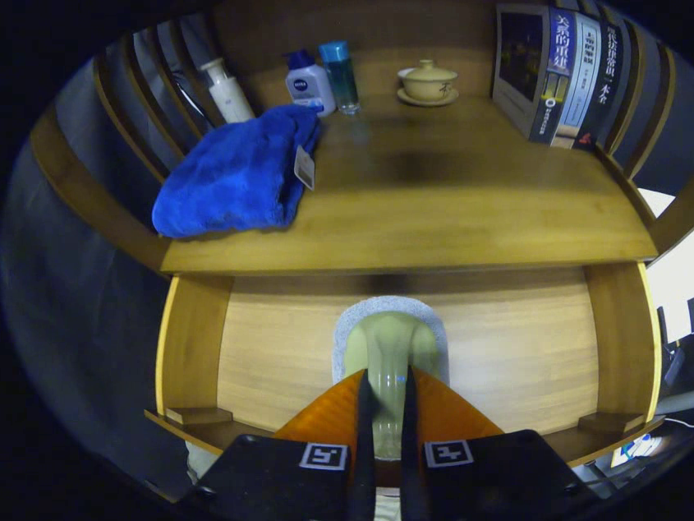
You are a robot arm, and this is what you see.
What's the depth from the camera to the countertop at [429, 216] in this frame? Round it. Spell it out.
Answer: twenty-two centimetres
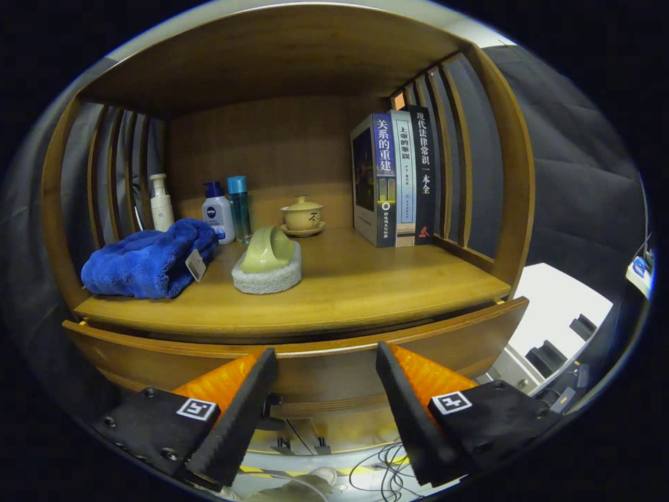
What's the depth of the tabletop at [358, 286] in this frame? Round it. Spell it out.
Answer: twenty-four centimetres
